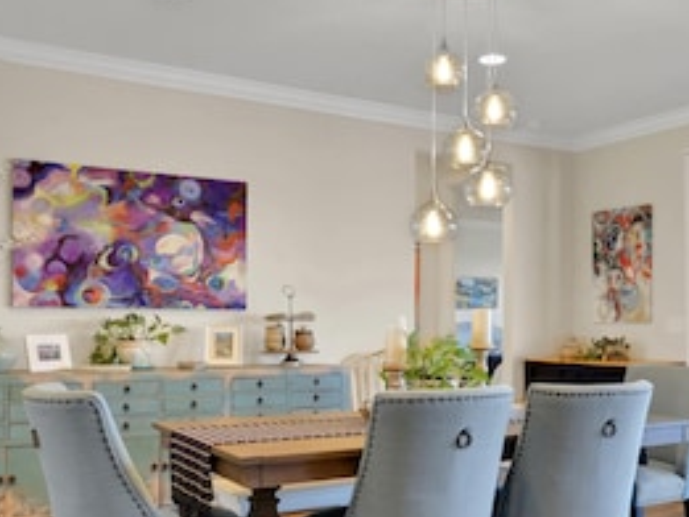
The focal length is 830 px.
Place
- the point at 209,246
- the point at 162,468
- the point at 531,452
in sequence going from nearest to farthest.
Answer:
the point at 531,452, the point at 162,468, the point at 209,246

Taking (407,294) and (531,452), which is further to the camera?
(407,294)

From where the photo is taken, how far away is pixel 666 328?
587 centimetres

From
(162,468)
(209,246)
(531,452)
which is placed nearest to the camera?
(531,452)

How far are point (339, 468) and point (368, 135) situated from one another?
362cm

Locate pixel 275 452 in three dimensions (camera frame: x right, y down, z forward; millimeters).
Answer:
(-211, 632, 2691)

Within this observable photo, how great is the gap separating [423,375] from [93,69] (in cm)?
311

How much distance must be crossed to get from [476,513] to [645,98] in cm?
389

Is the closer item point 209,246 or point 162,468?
point 162,468

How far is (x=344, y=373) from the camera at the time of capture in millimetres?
5174

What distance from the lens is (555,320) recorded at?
678cm

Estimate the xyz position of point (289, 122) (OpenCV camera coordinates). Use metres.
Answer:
(-0.34, -0.89, 5.71)

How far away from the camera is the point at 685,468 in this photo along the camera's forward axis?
3630 mm

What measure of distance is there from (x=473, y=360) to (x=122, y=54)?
2.99 m

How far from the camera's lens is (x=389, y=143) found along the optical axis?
239 inches

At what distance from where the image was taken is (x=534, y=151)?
6.77 metres

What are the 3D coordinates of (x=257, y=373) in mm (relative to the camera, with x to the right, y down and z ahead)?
(-490, 686, 4946)

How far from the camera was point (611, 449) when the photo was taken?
109 inches

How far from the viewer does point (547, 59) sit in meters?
4.77

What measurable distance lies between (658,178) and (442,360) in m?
3.74

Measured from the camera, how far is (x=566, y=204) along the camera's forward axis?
685 cm

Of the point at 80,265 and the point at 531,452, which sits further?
the point at 80,265

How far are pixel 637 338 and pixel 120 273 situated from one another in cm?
373
